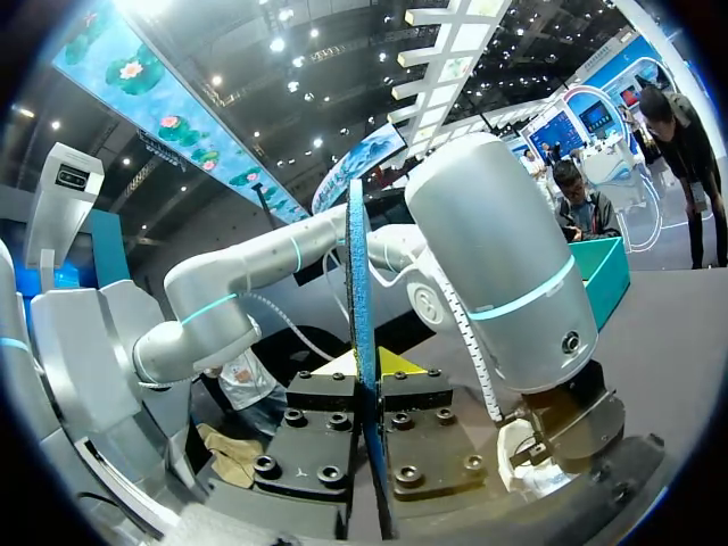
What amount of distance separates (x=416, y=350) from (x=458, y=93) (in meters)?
7.925

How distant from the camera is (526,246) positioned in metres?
0.118

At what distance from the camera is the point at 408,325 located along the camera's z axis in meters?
2.653

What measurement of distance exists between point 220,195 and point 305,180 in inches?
103.22

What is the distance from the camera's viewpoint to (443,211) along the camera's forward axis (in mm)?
139

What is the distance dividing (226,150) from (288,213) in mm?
2675

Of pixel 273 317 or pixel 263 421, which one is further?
pixel 273 317

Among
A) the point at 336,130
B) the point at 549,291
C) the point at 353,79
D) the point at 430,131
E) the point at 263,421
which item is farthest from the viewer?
the point at 430,131

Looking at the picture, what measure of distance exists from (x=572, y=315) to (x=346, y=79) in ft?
20.663

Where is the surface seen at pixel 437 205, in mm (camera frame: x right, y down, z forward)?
(42, -35, 141)

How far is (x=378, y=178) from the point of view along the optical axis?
6.665m

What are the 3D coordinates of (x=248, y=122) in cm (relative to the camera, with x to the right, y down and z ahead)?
(-280.9, -324.9, 441.6)

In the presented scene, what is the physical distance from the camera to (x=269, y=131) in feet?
16.290

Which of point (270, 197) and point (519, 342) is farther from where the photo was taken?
point (270, 197)

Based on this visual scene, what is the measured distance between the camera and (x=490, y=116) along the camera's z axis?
6452 millimetres

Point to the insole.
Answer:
(362,342)

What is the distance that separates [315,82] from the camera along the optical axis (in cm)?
430.9

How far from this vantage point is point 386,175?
6.722m
